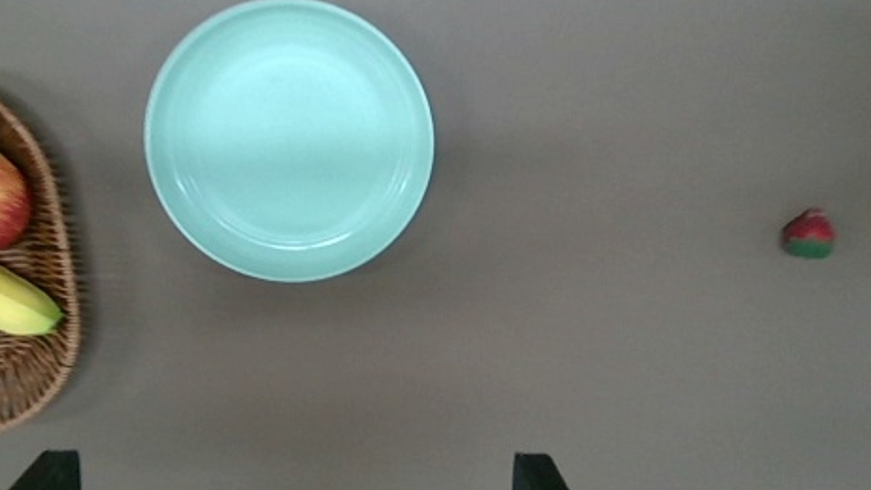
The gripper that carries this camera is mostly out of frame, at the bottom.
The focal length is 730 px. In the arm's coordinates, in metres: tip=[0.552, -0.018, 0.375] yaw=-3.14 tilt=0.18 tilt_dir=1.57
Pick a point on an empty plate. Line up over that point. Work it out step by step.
Empty plate: pixel (291, 138)
Where the gripper would land: (330, 143)
Gap right in the image ≈ -0.028 m
Gap up in the image ≈ 0.003 m
Image right, in the arm's axes = (cos(yaw), sin(yaw)) = (cos(-3.14), sin(-3.14)) = (-1.000, -0.002)
Image up, in the arm's axes = (-sin(yaw), cos(yaw)) = (0.002, -1.000)
Move = gap right * image right + gap up * image up = -0.028 * (-1.000, -0.002) + 0.003 * (0.002, -1.000) = (0.028, -0.003) m
Target = tip + move = (0.552, -0.018) + (0.028, -0.003) = (0.580, -0.021) m
Length of the move = sqrt(0.028^2 + (-0.003)^2) = 0.028 m
Lined up before moving (within 0.02 m)? 0.028 >= 0.02, so no
